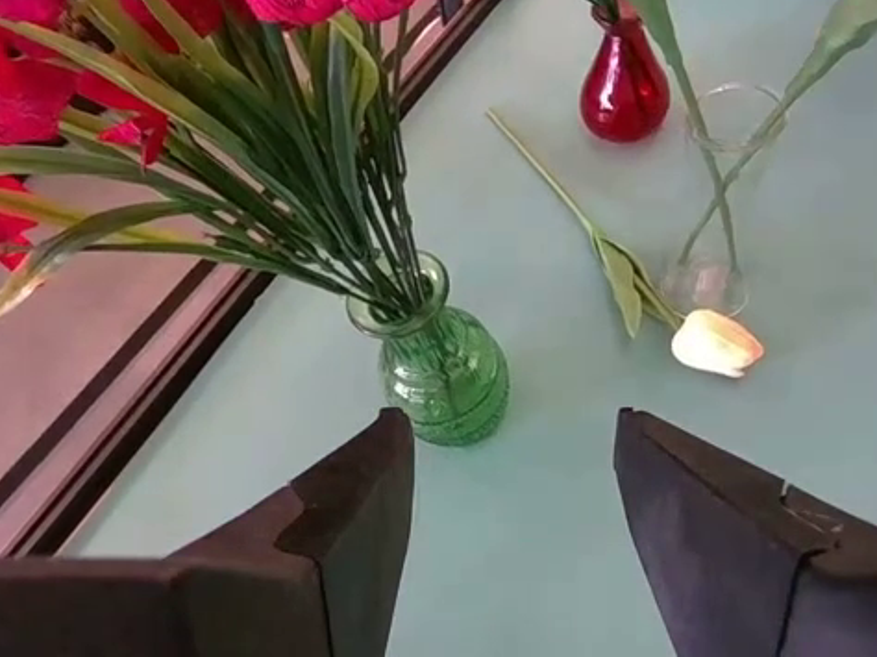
<question>How wide is the cream-yellow rosebud where the fingers would close on it? [inches]</question>
<answer>approx. 1.7 inches</answer>
<question>which one is more distant the green vase or the leaf @ [613, 256]</question>
<answer>the leaf</answer>
<question>Estimate the distance between the camera and the cream-yellow rosebud. [inches]</question>
<answer>approx. 13.6 inches</answer>
